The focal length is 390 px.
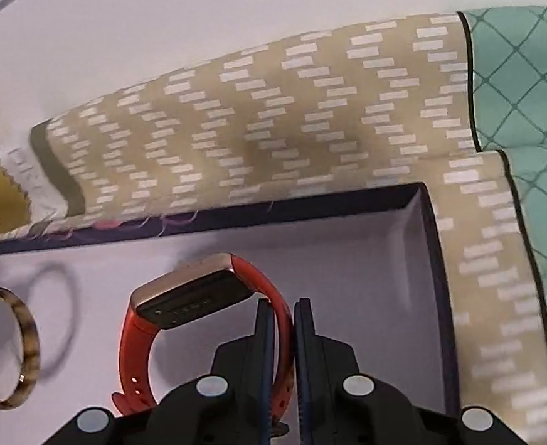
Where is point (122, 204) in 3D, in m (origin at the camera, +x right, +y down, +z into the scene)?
(-0.110, -0.013, 0.265)

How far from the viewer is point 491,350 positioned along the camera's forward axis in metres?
0.12

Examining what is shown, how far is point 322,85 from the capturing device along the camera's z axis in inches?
7.64

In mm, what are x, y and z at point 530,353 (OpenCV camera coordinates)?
(91, 48, 110)

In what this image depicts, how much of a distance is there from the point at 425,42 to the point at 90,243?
0.20 metres

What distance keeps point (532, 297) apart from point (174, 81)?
8.15 inches

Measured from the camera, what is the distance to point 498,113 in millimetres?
188

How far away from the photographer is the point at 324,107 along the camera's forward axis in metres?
0.20

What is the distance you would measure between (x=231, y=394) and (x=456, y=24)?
0.19m

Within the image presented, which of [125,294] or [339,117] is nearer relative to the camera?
[125,294]

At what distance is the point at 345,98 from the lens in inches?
7.83

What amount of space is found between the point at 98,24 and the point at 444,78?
7.84 inches

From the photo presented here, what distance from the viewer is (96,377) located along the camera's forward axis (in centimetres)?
16.2

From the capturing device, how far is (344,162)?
8.83 inches

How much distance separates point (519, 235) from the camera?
0.436 feet

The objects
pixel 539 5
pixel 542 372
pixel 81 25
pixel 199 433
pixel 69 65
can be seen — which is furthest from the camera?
pixel 69 65

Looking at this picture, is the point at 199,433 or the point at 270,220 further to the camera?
the point at 270,220

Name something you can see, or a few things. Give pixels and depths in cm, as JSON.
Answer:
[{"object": "box", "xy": [440, 300], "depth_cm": 11.2}, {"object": "red watch", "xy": [177, 312], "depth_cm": 13.0}]
